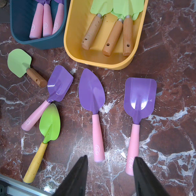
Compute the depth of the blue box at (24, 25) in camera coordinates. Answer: 31.1 centimetres
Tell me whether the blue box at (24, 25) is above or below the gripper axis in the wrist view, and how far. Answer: 12.2 centimetres up
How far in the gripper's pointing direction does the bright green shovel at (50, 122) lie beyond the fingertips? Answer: 19.6 centimetres
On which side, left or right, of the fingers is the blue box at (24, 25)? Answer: left
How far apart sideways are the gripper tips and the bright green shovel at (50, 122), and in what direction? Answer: 17.7 centimetres left
